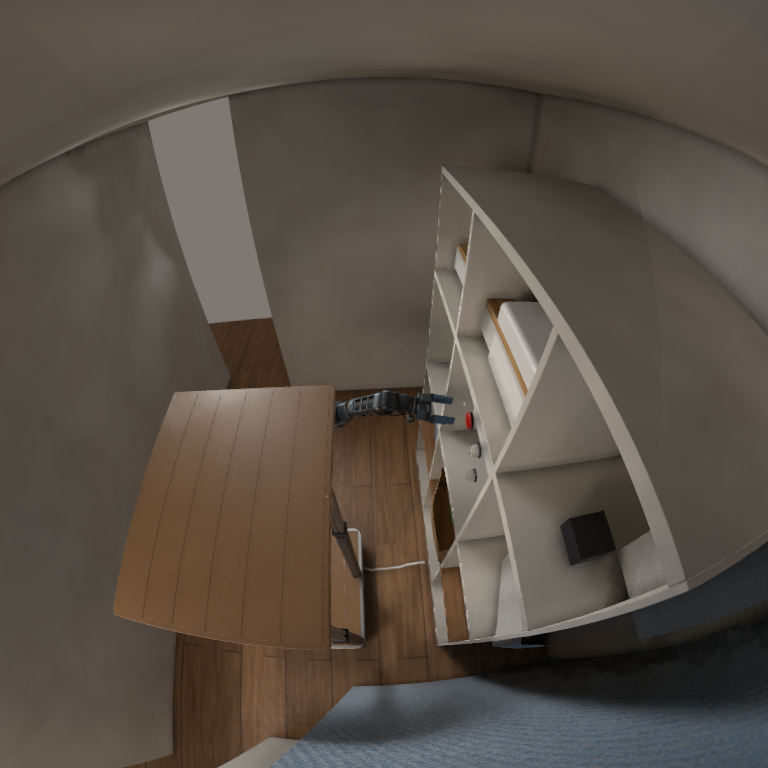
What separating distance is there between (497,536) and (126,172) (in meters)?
2.63

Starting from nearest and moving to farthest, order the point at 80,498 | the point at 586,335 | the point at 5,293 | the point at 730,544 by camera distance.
1. the point at 730,544
2. the point at 586,335
3. the point at 5,293
4. the point at 80,498

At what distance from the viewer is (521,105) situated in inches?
55.36

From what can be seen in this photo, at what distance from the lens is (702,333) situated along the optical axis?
0.47 metres

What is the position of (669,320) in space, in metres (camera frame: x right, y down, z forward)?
(0.519, -0.115, 0.488)

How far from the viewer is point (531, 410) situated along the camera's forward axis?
2.100 ft

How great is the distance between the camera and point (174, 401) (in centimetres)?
105.5

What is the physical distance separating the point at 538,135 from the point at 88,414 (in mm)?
2746

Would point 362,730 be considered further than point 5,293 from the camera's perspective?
No

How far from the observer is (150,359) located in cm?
184.0

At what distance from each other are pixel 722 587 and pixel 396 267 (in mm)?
2220

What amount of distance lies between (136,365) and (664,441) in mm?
2236

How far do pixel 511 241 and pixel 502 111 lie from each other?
1.47 metres

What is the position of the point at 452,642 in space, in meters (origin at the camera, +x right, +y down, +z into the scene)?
(0.305, 1.152, 1.262)

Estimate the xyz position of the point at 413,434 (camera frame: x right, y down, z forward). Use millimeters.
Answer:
(229, 392, 2715)

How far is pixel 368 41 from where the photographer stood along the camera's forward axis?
33.0 cm

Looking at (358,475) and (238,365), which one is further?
(238,365)

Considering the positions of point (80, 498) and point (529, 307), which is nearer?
point (529, 307)

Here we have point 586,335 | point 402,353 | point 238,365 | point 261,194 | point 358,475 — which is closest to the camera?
point 586,335

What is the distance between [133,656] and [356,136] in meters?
3.05

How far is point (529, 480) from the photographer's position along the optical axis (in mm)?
803

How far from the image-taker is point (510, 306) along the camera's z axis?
0.92m

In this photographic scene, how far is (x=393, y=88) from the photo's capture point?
1364 mm
